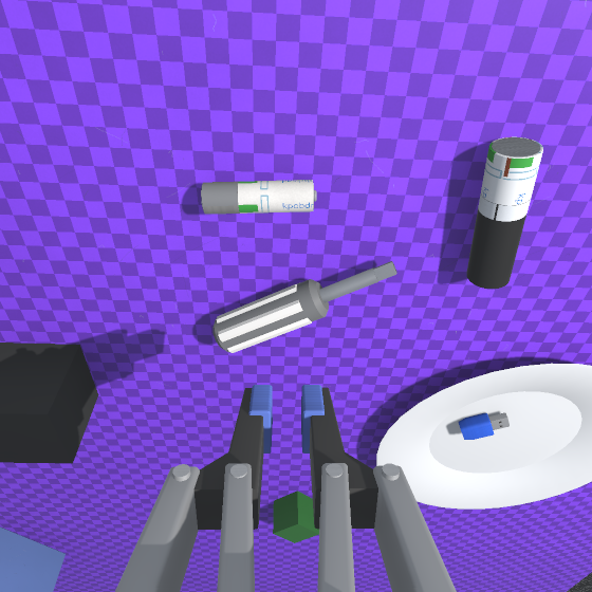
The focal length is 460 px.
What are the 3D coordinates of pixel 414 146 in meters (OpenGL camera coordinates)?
(0.052, 0.066, -0.202)

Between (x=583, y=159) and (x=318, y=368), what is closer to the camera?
(x=583, y=159)

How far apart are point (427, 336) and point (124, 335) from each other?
0.185m

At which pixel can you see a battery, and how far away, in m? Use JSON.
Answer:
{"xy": [258, 197], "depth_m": 0.202}

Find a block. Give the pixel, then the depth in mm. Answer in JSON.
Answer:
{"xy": [43, 402], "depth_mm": 248}

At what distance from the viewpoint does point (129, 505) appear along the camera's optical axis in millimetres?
423

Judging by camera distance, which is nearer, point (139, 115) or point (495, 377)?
point (139, 115)

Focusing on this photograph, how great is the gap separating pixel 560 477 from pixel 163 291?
0.351m

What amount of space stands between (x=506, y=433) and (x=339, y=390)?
0.457 feet

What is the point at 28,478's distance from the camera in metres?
0.387

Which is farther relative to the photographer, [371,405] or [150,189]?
[371,405]

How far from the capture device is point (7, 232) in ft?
0.745

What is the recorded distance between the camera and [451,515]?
44.8cm

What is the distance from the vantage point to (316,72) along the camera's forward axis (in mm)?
181

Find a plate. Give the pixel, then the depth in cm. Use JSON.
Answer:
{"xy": [515, 451], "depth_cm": 36.4}

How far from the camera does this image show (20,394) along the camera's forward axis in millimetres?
251

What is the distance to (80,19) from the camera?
0.168m

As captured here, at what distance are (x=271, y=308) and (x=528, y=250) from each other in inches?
5.44

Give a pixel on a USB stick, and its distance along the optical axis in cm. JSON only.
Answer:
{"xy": [482, 425], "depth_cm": 32.1}

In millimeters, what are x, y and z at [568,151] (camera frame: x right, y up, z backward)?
(122, 65, -204)

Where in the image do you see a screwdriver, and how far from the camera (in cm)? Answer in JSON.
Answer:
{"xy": [288, 310], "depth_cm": 23.6}

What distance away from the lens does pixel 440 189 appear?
216 millimetres
